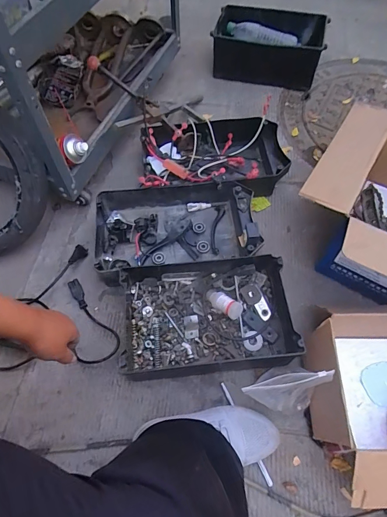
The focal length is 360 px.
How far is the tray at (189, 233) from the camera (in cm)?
80.6
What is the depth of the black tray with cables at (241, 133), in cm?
92.1
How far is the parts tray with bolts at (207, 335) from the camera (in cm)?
71.4
